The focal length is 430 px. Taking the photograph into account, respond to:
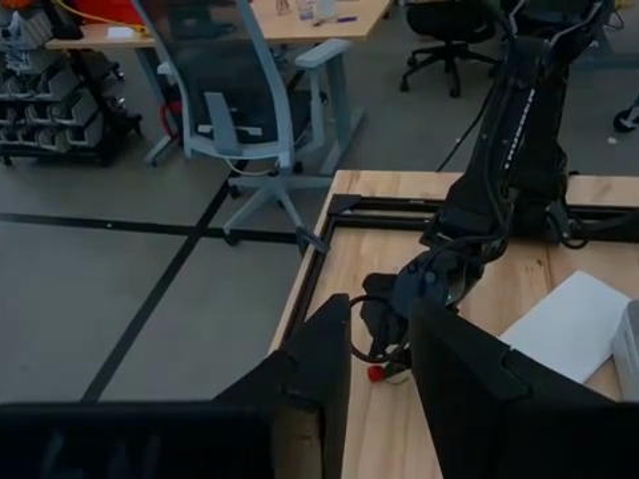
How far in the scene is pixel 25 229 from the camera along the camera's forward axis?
2623 millimetres

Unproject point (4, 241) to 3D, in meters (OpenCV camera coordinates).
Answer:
(-1.830, 0.012, 2.576)

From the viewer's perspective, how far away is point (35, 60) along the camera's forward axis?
101.04 inches

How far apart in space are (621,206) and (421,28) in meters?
2.688

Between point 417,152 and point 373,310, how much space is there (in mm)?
2194

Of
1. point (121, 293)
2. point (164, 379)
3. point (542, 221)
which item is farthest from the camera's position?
point (121, 293)

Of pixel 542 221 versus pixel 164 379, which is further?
pixel 164 379

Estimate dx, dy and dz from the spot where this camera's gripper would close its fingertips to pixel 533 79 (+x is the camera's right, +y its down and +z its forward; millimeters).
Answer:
(211, -190, 336)

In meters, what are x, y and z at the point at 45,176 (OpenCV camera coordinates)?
(-1.892, -0.438, 3.059)

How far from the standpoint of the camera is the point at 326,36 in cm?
187.4

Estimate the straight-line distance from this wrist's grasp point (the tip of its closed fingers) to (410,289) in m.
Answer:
0.371

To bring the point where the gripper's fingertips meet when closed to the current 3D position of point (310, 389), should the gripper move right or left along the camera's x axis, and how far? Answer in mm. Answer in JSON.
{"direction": "left", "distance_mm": 17}

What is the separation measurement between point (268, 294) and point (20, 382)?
106.6 centimetres

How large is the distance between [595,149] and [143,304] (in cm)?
243.2

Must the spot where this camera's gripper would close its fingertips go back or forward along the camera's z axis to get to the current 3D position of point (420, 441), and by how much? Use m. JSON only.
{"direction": "forward", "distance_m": 0.439}

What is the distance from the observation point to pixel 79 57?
2.819 metres

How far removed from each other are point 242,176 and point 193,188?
0.355 m

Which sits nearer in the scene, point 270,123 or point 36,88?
point 270,123

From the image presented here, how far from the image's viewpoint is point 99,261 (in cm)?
230.7

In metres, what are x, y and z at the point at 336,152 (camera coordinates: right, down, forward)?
(0.101, -0.518, 2.569)

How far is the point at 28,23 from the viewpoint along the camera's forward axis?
244.2cm

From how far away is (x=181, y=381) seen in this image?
168.1cm

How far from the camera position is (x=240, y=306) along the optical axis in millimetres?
1906

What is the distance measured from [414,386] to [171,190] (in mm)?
2378

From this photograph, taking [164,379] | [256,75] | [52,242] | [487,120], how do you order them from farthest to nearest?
1. [52,242]
2. [164,379]
3. [256,75]
4. [487,120]

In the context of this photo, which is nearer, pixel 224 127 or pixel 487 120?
pixel 487 120

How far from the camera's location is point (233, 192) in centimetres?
255.9
